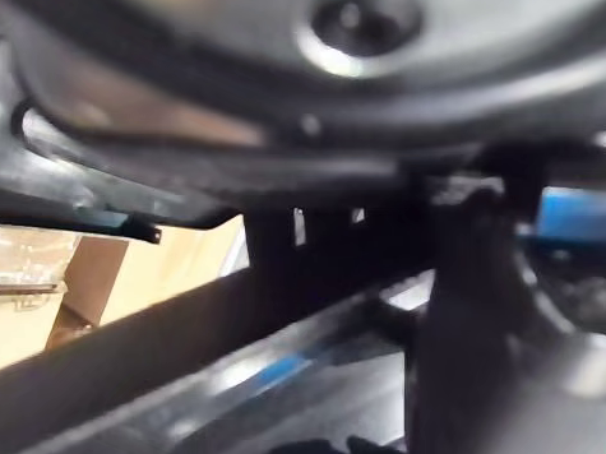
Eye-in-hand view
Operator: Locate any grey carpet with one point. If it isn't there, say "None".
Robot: None
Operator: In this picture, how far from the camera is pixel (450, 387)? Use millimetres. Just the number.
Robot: 55
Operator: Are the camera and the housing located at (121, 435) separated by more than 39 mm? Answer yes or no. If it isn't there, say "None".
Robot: Yes
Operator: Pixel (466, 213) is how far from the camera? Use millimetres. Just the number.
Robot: 54
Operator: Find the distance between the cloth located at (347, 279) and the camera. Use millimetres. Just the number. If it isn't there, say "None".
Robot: None
